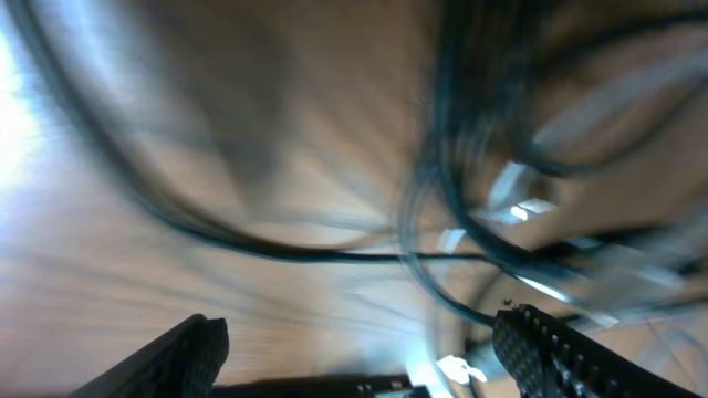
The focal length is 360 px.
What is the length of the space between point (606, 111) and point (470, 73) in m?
0.070

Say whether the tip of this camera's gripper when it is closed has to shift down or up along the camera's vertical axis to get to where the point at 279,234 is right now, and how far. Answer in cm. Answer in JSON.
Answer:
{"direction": "up", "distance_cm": 2.1}

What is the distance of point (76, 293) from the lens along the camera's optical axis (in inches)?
4.92

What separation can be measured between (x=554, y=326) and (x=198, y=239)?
4.20 inches

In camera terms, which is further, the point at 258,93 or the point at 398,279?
the point at 398,279

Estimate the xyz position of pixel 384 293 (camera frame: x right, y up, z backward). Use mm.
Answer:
(17, -57, -217)

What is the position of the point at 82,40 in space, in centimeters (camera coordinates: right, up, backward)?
(-4.9, 2.9, -6.4)

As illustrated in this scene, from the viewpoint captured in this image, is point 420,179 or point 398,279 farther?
point 398,279

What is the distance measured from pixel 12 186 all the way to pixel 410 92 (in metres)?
0.100

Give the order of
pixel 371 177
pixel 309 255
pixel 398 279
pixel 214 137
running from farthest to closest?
pixel 398 279 > pixel 309 255 > pixel 371 177 > pixel 214 137

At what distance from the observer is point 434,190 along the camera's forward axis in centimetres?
14.0

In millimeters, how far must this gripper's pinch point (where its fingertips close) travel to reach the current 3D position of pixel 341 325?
155

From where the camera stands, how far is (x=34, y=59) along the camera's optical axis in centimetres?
6.4

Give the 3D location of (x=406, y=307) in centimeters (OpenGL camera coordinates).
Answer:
(3.5, -7.6, -25.2)

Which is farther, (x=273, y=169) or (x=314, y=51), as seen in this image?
(x=273, y=169)

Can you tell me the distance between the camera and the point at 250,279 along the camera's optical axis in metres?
0.154

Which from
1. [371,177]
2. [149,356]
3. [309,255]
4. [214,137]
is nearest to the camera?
[149,356]

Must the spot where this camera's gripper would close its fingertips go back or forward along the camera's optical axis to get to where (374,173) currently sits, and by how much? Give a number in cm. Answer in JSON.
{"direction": "forward", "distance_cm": 2.5}

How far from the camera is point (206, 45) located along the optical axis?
0.234 feet

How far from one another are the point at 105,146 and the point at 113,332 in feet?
0.362

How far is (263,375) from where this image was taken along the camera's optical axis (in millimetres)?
286

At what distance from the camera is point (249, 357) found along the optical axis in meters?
0.237

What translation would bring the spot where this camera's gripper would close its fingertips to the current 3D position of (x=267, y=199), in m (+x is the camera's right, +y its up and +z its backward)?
(-0.028, 0.034, -0.020)

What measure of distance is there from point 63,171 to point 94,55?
0.113 ft

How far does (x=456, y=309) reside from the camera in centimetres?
29.0

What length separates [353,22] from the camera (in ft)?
0.251
